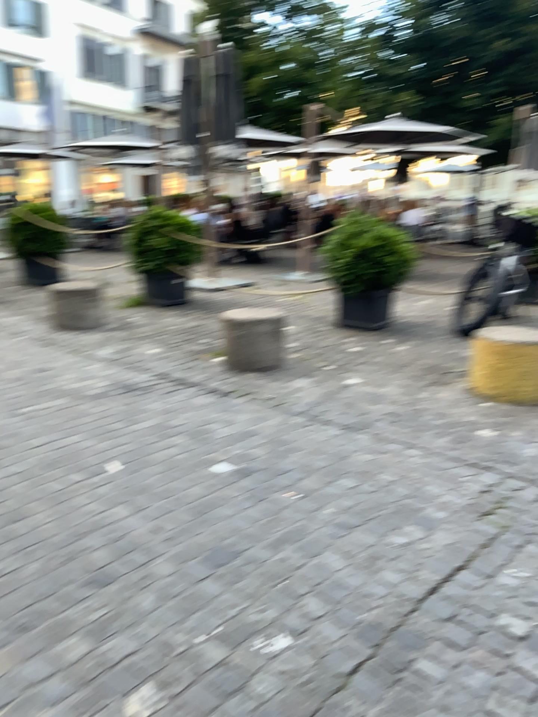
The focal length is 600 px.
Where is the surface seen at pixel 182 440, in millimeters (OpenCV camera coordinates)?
(-469, 487, 3271)

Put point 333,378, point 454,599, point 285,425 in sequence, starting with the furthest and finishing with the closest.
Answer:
point 333,378 → point 285,425 → point 454,599

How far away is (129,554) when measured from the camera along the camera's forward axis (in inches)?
85.1

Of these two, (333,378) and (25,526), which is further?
(333,378)

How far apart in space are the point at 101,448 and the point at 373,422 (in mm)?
1572

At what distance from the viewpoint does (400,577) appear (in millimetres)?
2055

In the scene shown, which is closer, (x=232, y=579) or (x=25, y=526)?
(x=232, y=579)

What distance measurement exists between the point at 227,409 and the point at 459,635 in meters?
2.26

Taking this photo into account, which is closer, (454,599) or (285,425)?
(454,599)

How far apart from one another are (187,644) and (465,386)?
2904 mm

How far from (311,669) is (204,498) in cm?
105

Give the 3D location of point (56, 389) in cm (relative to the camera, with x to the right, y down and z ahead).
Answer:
(-142, 26, 402)

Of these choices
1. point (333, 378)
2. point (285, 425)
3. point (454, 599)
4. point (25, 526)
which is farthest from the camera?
point (333, 378)

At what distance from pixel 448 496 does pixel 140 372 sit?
2.68 meters

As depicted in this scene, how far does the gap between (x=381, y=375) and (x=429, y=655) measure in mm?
2726

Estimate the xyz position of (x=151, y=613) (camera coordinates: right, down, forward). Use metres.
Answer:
(-0.36, 0.82, 1.86)

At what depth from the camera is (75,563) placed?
212 cm

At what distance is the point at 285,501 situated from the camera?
2.58m

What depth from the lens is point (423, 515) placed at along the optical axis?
2.46 meters

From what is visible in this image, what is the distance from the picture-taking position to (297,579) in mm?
2035

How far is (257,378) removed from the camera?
4.40 metres

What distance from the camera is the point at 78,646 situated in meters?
1.72

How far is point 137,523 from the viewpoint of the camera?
7.77 ft
